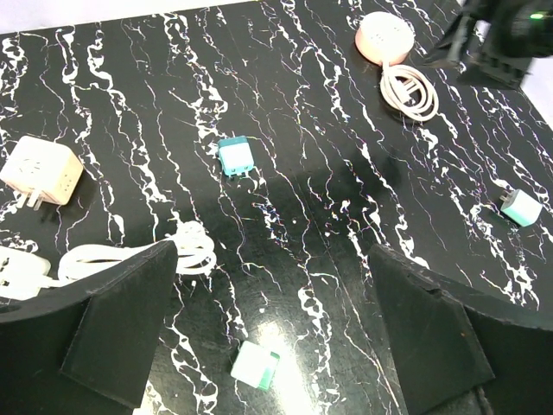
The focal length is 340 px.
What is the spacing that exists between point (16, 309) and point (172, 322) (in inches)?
13.58

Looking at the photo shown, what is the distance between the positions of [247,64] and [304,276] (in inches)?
13.90

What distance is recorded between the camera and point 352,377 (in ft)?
1.337

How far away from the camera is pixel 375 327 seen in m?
0.434

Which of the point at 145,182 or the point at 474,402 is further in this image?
the point at 145,182

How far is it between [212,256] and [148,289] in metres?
0.286

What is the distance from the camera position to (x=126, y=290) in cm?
10.1

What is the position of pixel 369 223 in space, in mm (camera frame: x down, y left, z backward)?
(18, -132, -486)

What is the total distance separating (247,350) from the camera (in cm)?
37.4

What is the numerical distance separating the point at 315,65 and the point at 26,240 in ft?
1.627

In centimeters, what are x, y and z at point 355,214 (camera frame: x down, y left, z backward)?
(0.6, -11.2, -48.6)

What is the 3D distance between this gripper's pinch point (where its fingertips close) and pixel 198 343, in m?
0.291

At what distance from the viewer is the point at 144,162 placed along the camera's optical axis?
1.501 ft

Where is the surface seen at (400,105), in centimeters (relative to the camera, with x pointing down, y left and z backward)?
(-17.3, -20.3, -55.5)

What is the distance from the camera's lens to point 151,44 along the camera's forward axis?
0.531 meters

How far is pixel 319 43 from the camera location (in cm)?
59.5

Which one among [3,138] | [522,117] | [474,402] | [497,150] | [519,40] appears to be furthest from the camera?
[522,117]

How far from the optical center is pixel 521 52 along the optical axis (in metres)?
0.359

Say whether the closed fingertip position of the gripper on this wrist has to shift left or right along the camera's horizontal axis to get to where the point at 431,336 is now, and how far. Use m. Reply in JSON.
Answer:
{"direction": "right", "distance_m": 0.045}

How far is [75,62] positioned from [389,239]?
0.529m

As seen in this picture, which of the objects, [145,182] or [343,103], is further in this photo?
[343,103]

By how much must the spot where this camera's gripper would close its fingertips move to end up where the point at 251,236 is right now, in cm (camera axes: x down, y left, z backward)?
(1.5, 3.2, -29.9)

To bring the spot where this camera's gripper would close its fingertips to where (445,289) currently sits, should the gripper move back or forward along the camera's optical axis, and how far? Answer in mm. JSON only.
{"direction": "back", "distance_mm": 54}

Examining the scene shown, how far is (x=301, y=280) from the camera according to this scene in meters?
0.439

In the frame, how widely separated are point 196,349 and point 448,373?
0.354 metres

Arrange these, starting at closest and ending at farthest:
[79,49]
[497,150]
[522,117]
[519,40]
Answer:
[519,40] → [79,49] → [497,150] → [522,117]

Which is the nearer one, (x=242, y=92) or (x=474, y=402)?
(x=474, y=402)
